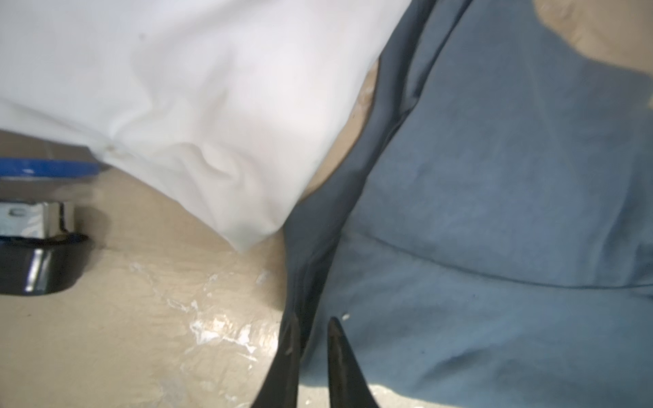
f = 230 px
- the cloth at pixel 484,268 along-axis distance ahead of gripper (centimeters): 4.4
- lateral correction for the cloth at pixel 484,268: right
